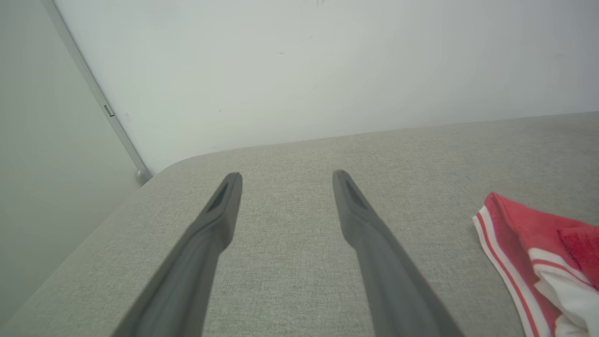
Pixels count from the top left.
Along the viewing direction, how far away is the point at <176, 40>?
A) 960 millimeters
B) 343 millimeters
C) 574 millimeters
C
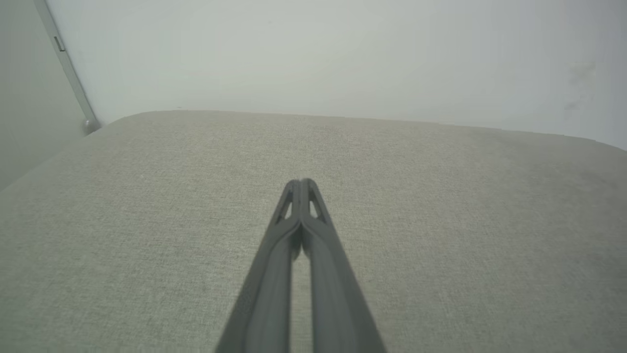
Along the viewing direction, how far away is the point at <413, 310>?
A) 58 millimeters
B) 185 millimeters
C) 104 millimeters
B
